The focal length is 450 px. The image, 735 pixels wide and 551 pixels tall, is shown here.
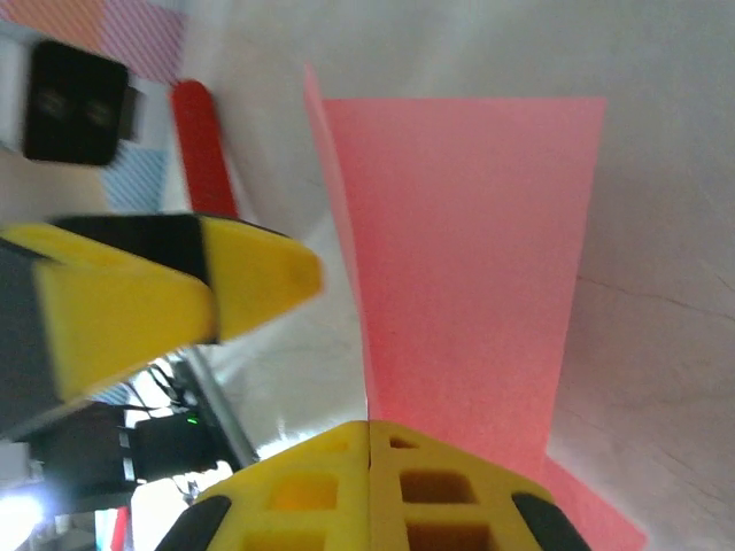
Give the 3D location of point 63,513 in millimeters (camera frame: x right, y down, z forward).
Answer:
(-235, 186, 351)

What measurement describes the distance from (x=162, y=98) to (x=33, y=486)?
1.471 ft

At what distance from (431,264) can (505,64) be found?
0.301 feet

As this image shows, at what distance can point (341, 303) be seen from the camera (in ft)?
0.93

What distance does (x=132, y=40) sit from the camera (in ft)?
1.74

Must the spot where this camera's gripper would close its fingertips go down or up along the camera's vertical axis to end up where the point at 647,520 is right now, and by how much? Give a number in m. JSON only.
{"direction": "down", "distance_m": 0.047}

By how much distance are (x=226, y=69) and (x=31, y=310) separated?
14.91 inches

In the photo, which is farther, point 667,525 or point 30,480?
point 30,480

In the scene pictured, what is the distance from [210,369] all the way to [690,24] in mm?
441

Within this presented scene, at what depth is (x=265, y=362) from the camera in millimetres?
361

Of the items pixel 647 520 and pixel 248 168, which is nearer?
pixel 647 520

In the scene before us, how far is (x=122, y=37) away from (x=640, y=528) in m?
0.65

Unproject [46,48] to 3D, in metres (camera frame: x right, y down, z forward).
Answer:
(-0.105, -0.076, 0.149)

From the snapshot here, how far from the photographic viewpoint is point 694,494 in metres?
0.14

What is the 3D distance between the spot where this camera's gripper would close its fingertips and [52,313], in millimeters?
79

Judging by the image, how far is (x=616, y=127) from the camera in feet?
0.52

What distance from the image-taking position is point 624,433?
15.6 cm

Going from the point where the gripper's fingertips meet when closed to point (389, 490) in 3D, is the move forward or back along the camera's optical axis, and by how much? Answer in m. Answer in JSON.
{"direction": "back", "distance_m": 0.029}

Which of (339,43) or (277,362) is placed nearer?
(339,43)

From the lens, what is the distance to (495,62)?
19.5 cm

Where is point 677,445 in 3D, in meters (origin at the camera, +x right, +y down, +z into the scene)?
(0.101, 0.054, 0.144)

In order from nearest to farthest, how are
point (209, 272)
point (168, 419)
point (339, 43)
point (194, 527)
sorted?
point (194, 527) < point (209, 272) < point (339, 43) < point (168, 419)

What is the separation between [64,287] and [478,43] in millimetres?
189

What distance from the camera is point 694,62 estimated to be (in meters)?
0.14

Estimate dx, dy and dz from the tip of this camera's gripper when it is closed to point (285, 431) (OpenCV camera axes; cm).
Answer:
(-5.9, 8.1, 24.5)

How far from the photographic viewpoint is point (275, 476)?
0.07 meters

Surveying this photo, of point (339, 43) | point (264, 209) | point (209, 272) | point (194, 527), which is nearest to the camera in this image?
point (194, 527)
